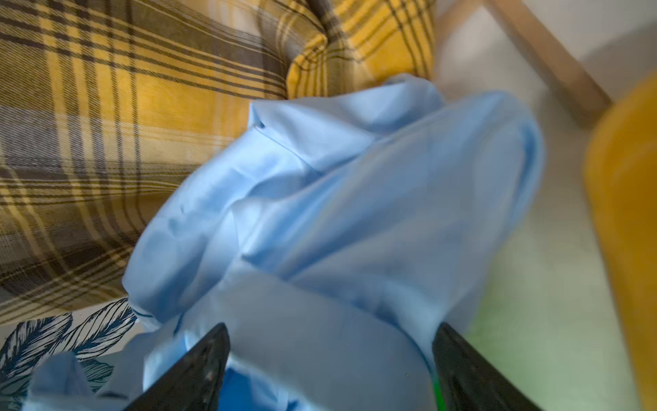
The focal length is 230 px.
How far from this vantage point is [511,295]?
0.555ft

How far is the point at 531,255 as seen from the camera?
16.4 centimetres

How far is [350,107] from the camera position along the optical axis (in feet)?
0.55

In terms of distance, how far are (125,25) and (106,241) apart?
171 mm

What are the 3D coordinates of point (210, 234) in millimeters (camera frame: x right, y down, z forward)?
(-102, 25, 197)

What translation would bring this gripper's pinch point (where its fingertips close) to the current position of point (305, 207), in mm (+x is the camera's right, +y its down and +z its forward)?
(-15, -48, 42)

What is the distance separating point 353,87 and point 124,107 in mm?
178

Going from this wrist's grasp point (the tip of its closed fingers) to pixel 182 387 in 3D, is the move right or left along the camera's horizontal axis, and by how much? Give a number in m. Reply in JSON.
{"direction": "left", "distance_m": 0.045}

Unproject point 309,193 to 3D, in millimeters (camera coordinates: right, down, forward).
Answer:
(-12, -5, 138)

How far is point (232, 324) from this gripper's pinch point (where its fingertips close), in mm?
45

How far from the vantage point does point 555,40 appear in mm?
153

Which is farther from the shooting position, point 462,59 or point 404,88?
point 462,59

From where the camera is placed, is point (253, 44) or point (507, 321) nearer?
point (507, 321)

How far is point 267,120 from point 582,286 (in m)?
0.23

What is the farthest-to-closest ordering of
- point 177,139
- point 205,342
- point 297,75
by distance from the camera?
point 297,75, point 177,139, point 205,342

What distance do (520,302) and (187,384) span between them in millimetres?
205

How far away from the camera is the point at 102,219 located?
0.728 feet

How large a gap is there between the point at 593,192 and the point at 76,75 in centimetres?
30.0

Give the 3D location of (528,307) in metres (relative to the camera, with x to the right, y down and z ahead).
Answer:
(0.140, 0.069, 0.163)

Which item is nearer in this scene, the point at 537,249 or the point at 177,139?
the point at 537,249

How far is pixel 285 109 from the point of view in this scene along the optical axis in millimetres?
159

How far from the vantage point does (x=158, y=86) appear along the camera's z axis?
172 mm

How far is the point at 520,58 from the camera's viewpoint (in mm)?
178

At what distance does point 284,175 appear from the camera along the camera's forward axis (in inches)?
6.65

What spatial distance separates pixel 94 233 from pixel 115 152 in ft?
0.31

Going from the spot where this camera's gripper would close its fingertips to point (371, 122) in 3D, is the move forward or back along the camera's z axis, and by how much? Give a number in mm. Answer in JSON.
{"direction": "forward", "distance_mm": 71}

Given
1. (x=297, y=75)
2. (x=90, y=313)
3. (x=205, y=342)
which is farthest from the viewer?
(x=90, y=313)
